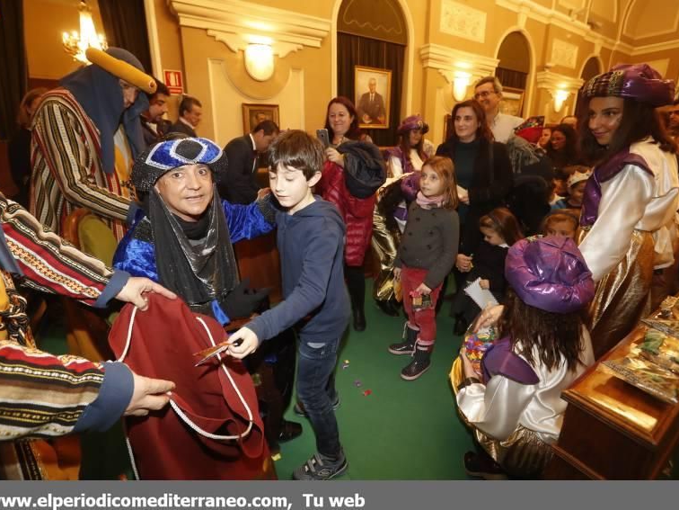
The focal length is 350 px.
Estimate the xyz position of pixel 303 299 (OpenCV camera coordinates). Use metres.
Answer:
(-0.14, 0.17, 1.32)

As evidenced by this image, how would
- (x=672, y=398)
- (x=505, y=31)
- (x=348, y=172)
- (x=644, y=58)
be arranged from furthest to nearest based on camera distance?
(x=644, y=58) → (x=505, y=31) → (x=348, y=172) → (x=672, y=398)

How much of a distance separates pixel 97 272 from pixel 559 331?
1.82 meters

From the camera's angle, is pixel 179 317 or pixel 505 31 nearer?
pixel 179 317

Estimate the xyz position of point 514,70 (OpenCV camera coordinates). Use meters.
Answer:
(5.03, -5.31, 10.16)

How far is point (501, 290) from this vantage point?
2.84 metres

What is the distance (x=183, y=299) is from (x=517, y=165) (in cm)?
309

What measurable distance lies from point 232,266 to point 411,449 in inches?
58.0

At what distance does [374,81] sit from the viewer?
734 centimetres

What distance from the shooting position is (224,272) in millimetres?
1669

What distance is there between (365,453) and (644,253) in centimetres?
182

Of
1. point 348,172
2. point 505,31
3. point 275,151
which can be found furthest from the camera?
point 505,31

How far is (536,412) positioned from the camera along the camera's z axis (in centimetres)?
151

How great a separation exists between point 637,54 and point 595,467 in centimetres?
1900

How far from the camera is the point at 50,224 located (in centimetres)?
199

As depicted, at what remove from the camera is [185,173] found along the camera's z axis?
4.76 ft

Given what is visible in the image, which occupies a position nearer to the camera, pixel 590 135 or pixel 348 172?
pixel 590 135

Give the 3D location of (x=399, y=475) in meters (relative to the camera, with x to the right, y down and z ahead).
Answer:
(0.32, 1.19, 1.90)

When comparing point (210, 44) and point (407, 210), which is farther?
point (210, 44)

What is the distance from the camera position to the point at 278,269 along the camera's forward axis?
355 centimetres

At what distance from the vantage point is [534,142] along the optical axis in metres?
5.50

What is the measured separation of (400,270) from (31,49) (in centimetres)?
723

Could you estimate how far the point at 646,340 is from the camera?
1.29 m
